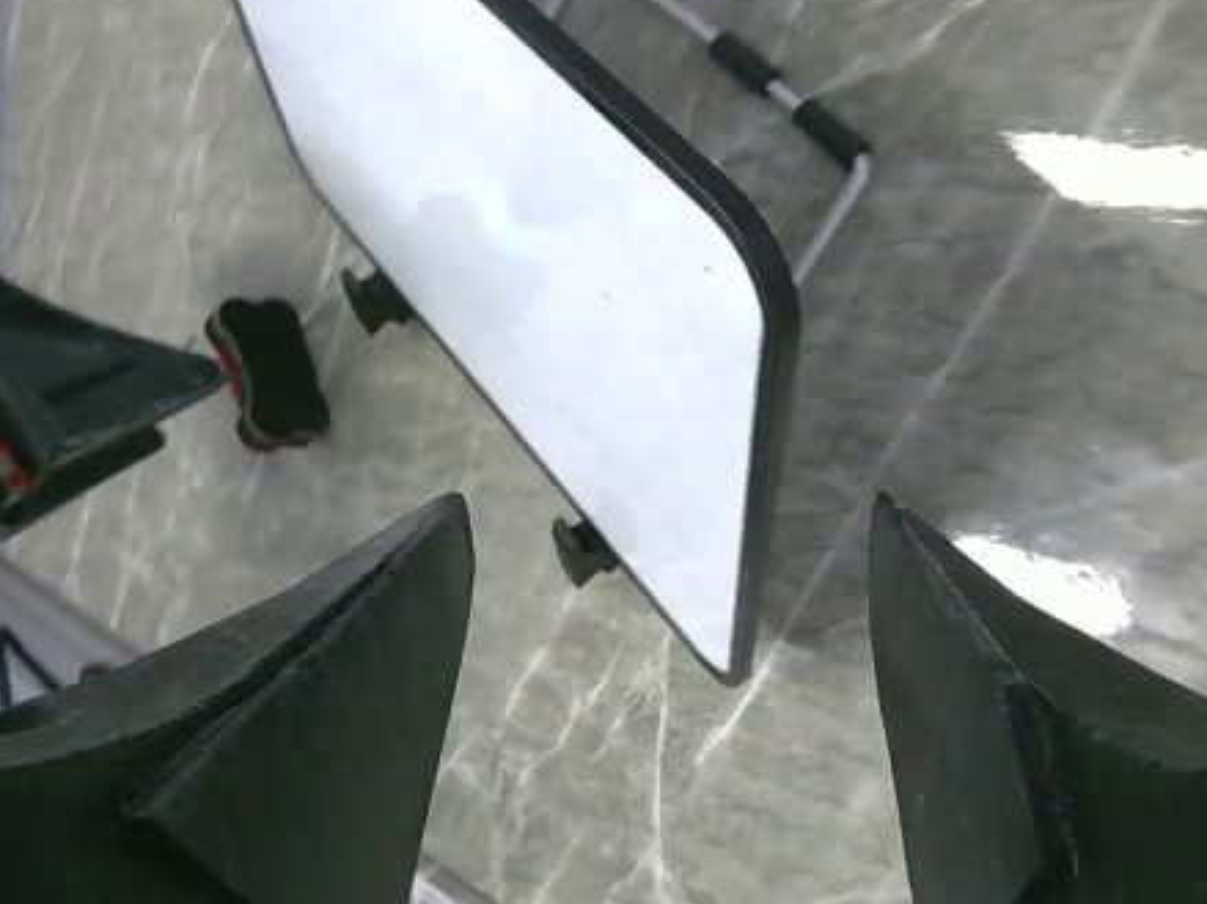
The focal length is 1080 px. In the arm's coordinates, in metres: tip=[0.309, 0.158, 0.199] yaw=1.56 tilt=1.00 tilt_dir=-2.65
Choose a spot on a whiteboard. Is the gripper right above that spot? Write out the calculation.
Whiteboard: at (592, 273)
Where the gripper would land: (1098, 438)
Error right in the picture: about -0.073 m
Error up in the picture: about 0.041 m
Picture right, in the arm's axes = (cos(yaw), sin(yaw)) = (cos(1.56), sin(1.56)) = (0.011, 1.000)
Picture up, in the arm's axes = (-sin(yaw), cos(yaw)) = (-1.000, 0.011)
Move = error right * picture right + error up * picture up = -0.073 * (0.011, 1.000) + 0.041 * (-1.000, 0.011) = (-0.042, -0.073) m
Goal = tip + move = (0.309, 0.158) + (-0.042, -0.073) = (0.267, 0.085) m
Distance to move = sqrt((-0.042)^2 + (-0.073)^2) = 0.084 m
Lined up (within 0.02 m)? 0.084 >= 0.02, so no
